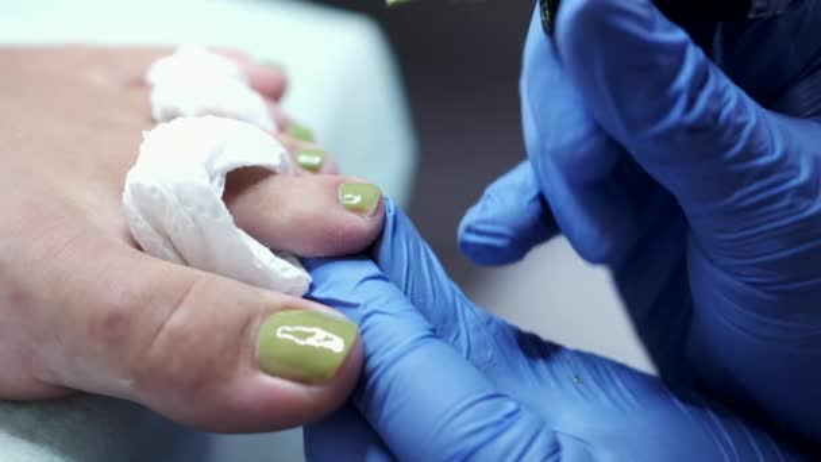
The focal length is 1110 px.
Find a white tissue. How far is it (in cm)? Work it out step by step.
Position in the image: (197, 201)
Edge pixels: (155, 127), (293, 295)
Apparent size = √((293 − 155)² + (295 − 127)²) = 217 px
Actual size ≈ 3.6 cm
Distance = focal length × actual size / apparent size = 1110 × 3.6 / 217 = 18.4 cm
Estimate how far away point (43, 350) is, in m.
0.180
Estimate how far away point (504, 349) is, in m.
0.201
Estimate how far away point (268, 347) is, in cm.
17.1
